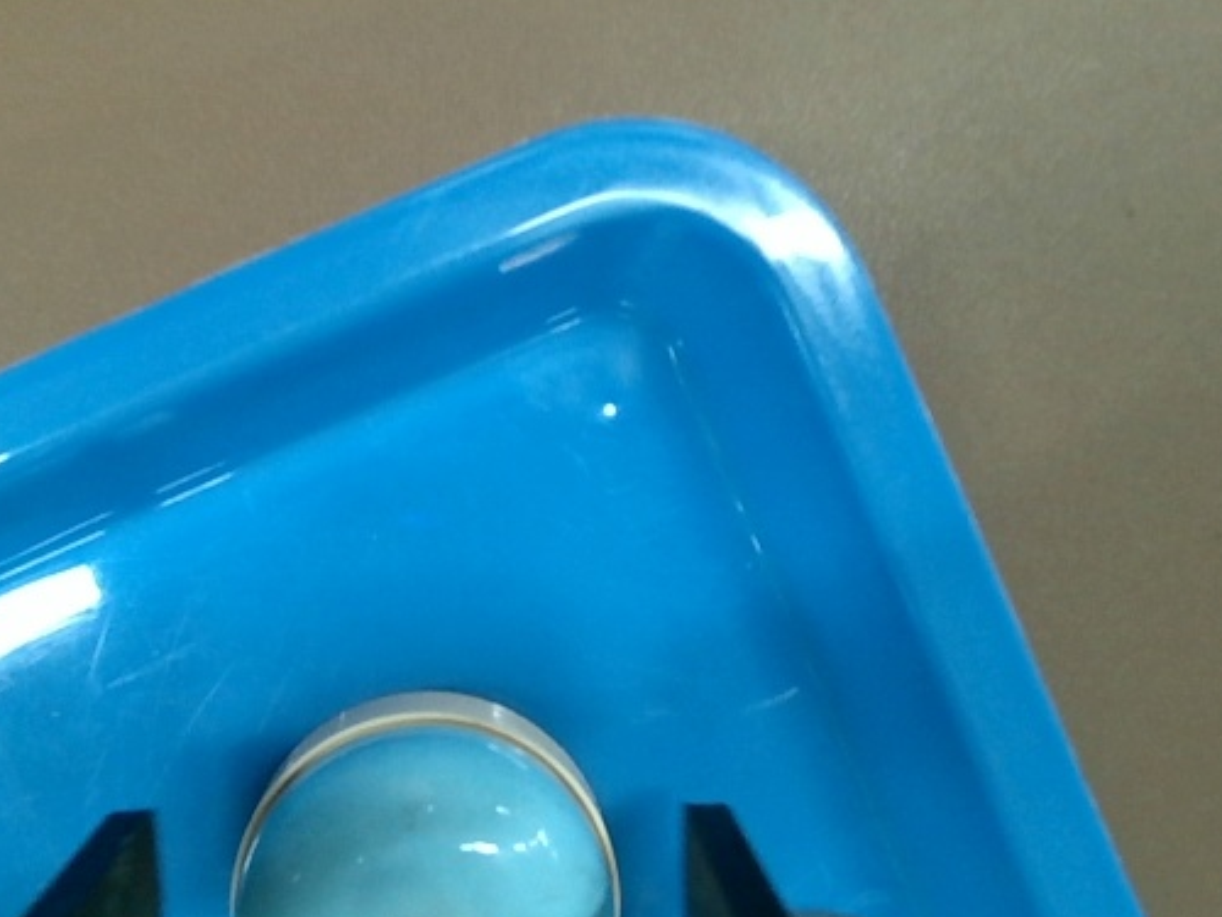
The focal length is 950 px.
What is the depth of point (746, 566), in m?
0.170
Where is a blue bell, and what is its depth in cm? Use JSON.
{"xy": [424, 883], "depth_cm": 13.4}
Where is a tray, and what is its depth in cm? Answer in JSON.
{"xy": [428, 504], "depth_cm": 16.8}
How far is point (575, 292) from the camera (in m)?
0.158
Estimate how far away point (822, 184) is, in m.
0.172
